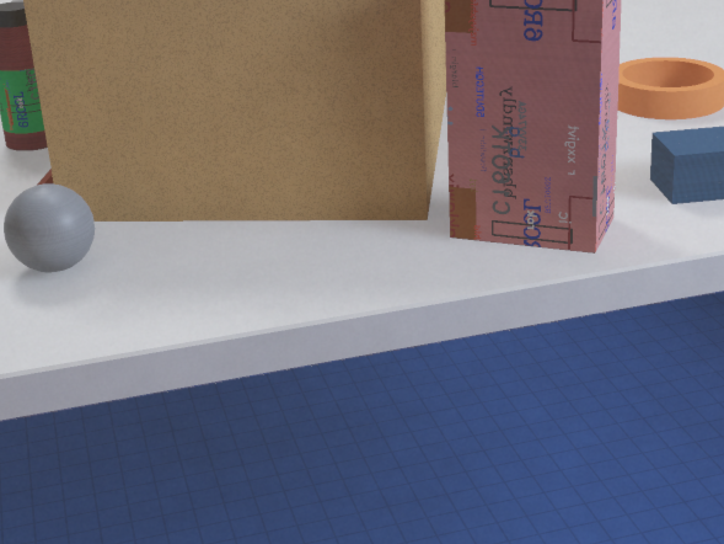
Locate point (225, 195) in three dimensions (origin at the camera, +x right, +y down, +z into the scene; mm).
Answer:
(-94, -53, 914)

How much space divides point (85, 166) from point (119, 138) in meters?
0.034

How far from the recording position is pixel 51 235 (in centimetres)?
82.6

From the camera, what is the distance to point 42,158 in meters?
1.057

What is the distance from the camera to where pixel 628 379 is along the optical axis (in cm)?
193.6

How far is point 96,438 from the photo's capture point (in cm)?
186.9

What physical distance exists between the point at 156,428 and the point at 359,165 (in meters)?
1.074

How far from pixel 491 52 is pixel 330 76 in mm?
117

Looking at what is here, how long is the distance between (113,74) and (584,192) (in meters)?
0.322

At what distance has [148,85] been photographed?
88.5 cm

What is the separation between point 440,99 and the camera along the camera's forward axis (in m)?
1.068

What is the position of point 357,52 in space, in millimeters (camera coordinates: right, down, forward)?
(-3, -143, 860)

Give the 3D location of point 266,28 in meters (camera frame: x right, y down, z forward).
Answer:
(-0.062, -0.158, 0.860)

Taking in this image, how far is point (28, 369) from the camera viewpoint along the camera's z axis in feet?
2.440

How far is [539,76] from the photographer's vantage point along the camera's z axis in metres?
0.806

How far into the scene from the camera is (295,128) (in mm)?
887
